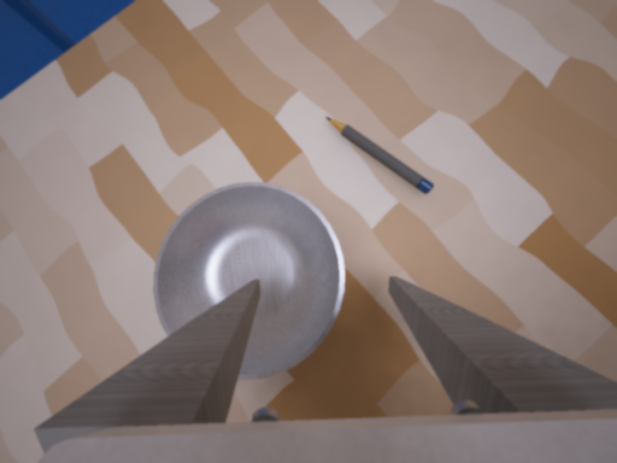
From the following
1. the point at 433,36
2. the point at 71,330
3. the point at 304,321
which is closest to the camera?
the point at 304,321

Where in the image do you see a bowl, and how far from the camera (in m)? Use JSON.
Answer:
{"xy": [247, 250], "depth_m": 0.185}

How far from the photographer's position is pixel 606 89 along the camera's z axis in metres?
0.191

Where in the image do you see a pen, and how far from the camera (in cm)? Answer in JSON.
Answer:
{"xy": [383, 157], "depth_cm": 18.5}

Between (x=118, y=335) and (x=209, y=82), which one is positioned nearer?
(x=118, y=335)

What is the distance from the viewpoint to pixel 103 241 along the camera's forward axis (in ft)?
0.649

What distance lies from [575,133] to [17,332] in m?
0.465

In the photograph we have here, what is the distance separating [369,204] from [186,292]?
0.494 feet

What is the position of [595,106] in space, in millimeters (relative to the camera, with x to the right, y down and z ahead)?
(227, -98, 190)

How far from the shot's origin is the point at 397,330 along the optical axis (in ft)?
0.565

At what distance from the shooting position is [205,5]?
23.0 cm

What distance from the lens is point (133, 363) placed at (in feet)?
0.208

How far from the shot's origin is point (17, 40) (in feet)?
4.319

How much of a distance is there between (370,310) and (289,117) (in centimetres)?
16.9

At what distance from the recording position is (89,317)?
0.618 feet

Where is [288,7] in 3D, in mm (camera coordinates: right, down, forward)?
(-18, -208, 224)

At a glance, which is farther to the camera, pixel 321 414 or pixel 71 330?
pixel 71 330

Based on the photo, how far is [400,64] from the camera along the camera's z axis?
0.679 ft

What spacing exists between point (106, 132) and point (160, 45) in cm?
9.6
